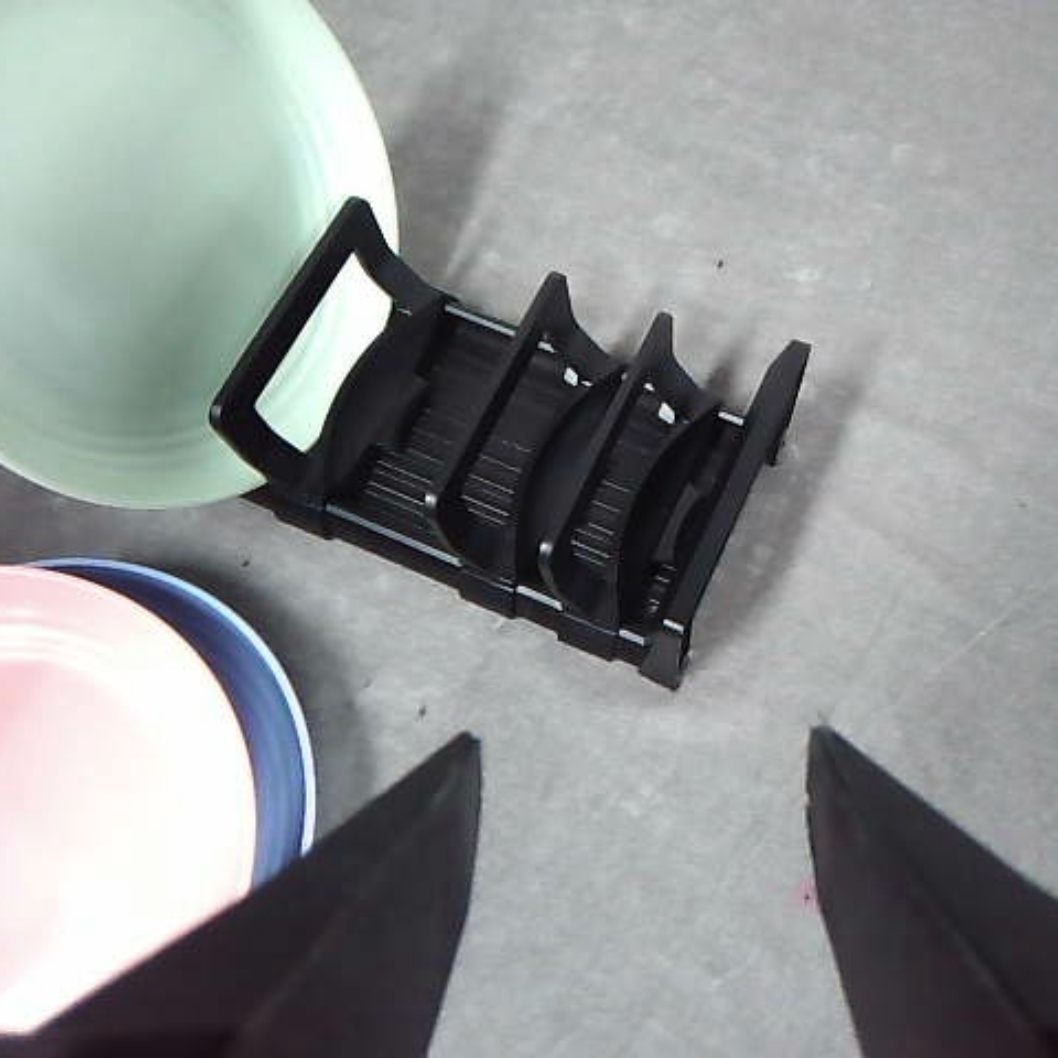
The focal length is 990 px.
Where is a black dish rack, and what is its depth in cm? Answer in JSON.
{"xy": [547, 474], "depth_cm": 37.5}
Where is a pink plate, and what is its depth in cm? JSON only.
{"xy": [87, 772], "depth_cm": 37.1}
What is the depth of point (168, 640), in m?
0.368
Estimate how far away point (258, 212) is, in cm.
39.1
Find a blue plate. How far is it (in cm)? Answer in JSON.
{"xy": [234, 651], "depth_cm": 37.3}
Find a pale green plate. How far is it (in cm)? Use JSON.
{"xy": [142, 164], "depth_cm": 34.7}
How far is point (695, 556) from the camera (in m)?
0.323
